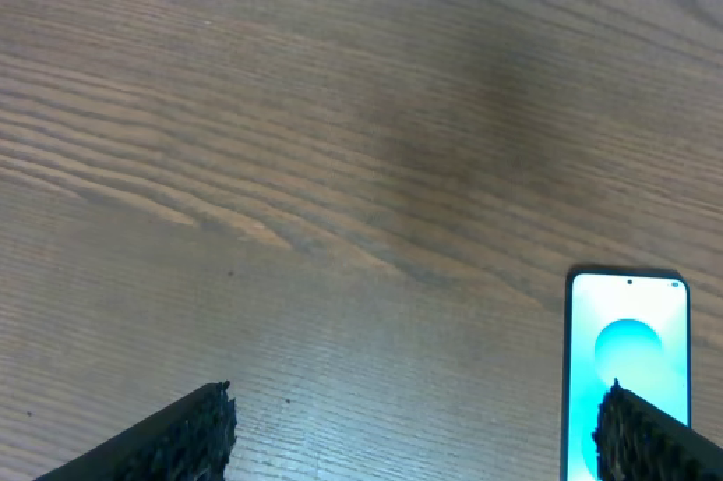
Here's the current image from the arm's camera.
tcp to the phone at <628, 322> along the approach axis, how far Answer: 6.4 in
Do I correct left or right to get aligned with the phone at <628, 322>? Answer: right
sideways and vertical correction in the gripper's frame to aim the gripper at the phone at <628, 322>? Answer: 5.1 in to the right / 3.6 in down
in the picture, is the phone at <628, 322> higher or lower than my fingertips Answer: higher
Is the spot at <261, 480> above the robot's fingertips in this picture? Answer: no
